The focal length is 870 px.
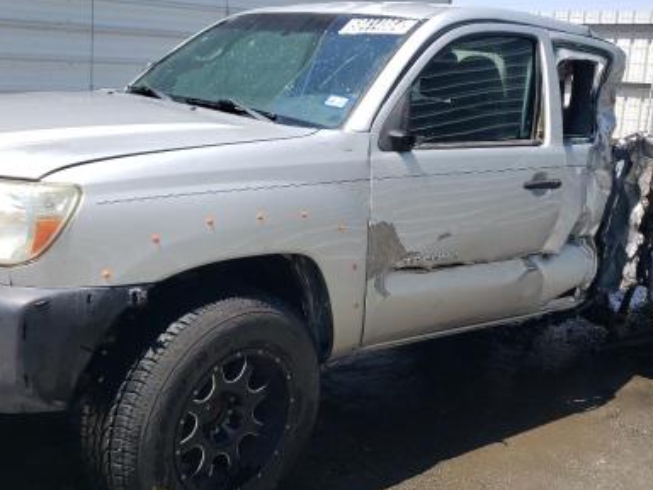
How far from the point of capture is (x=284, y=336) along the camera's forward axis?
3.13 m

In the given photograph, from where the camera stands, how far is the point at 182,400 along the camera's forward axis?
2.86 meters

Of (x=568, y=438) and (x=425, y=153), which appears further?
(x=568, y=438)

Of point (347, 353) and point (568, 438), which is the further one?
point (568, 438)

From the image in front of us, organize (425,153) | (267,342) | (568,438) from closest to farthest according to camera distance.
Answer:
(267,342) < (425,153) < (568,438)

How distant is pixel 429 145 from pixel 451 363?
1967 millimetres

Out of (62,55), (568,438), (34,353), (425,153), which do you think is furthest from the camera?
(62,55)

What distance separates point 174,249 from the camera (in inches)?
111

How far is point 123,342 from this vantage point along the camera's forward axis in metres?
2.89

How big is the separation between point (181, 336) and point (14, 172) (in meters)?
0.73

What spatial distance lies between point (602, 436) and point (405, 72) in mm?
2099

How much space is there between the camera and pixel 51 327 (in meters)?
2.60

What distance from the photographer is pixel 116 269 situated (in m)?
2.71

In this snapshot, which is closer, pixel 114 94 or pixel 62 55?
pixel 114 94

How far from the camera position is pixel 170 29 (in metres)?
8.08

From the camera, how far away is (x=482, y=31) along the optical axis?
4.06m

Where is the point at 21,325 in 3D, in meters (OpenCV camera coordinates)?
(-0.90, 0.24, 2.56)

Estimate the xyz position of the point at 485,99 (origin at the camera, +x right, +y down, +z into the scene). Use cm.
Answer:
(74, -68, 412)

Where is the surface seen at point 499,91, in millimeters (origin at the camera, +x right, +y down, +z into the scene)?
(821, -733, 4197)

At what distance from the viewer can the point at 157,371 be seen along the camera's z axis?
2.80 metres

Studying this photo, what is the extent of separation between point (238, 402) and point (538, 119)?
7.16 ft

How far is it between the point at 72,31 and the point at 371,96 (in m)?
4.68

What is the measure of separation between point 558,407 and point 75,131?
2.99 meters
